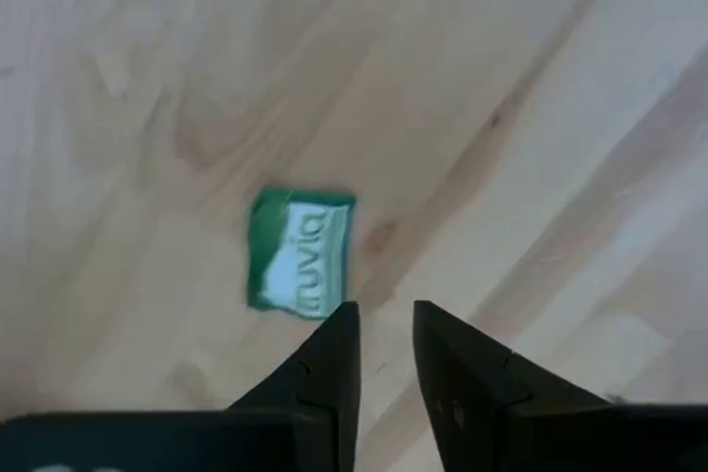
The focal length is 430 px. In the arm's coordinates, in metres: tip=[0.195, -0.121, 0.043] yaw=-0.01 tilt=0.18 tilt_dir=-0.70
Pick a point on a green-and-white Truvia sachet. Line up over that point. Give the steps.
Green-and-white Truvia sachet: at (300, 253)
Where the gripper would land: (352, 228)
Error right in the picture ≈ -0.020 m
Error up in the picture ≈ -0.007 m
Picture right, in the arm's axes = (cos(yaw), sin(yaw)) = (cos(-0.01), sin(-0.01)) = (1.000, -0.010)
Picture up, in the arm's axes = (-sin(yaw), cos(yaw)) = (0.010, 1.000)
Move = error right × picture right + error up × picture up = -0.020 × (1.000, -0.010) + (-0.007) × (0.010, 1.000) = (-0.020, -0.007) m
New position = tip + move = (0.195, -0.121) + (-0.020, -0.007) = (0.175, -0.128) m
Length of the move = √((-0.020)² + (-0.007)²) = 0.021 m
Lined up before moving (within 0.02 m)? 0.021 ≥ 0.02, so no
